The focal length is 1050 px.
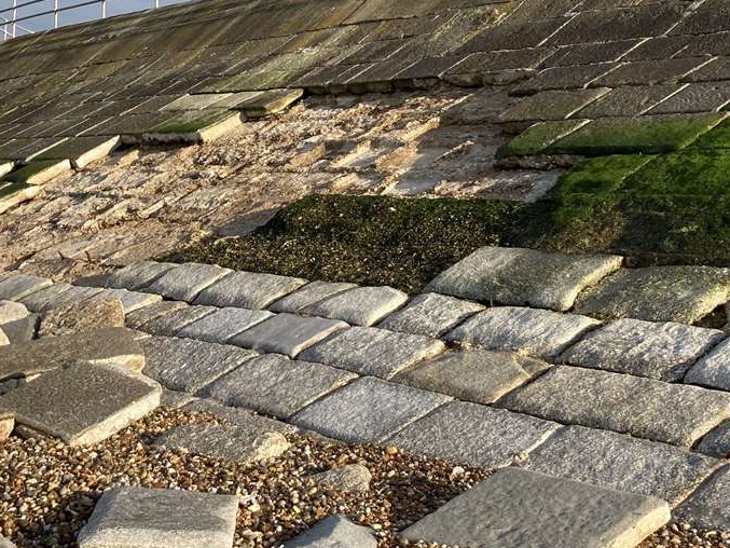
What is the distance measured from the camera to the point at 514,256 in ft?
21.5

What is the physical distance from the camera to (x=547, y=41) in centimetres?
1028

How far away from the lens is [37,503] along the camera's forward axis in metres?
4.13

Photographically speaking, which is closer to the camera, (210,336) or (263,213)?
(210,336)

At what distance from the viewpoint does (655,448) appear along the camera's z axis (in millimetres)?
4498

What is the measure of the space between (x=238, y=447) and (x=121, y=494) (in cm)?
90

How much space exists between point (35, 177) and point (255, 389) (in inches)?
264

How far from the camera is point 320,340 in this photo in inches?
239

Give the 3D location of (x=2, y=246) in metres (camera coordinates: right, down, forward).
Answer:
(-3.45, -0.25, 9.70)

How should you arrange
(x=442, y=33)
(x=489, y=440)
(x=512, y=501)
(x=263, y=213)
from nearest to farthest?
(x=512, y=501), (x=489, y=440), (x=263, y=213), (x=442, y=33)

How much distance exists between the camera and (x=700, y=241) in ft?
20.0

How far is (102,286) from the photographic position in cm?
795

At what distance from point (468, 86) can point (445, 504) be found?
6.46 metres

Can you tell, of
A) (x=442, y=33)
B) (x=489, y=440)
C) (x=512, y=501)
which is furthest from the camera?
(x=442, y=33)

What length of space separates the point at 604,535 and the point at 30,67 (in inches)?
785

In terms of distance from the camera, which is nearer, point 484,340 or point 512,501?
point 512,501

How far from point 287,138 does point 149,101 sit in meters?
4.11

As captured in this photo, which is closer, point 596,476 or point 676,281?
point 596,476

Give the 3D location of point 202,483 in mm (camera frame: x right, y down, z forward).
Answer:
(-682, 871, 4404)

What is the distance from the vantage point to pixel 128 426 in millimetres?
5133

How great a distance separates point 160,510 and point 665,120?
17.3ft

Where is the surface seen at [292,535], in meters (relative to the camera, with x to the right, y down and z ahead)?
(-0.27, 0.95, 3.91)

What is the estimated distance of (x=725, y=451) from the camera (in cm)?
441
